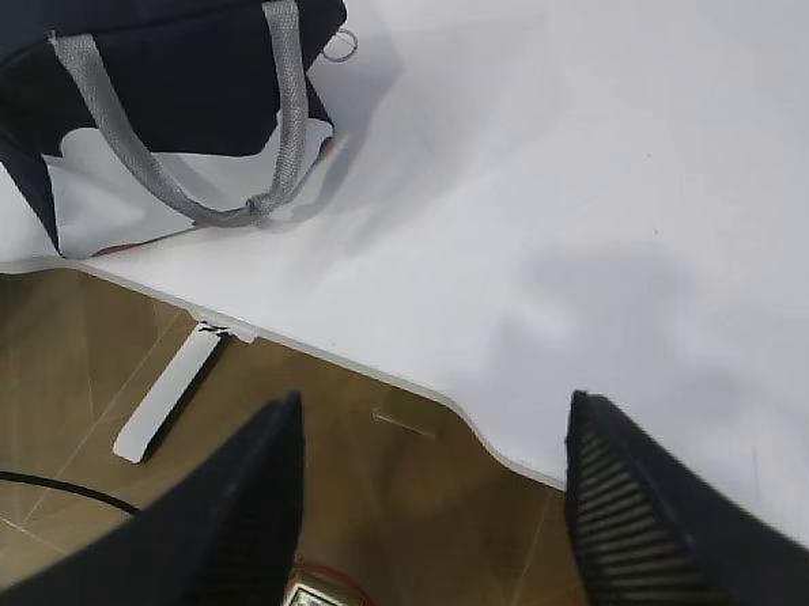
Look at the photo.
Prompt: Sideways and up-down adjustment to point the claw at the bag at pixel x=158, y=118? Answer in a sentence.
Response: I'd say 0.155 m to the left and 0.007 m up.

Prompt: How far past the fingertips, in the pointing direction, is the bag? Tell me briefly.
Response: 0.310 m from the fingertips.

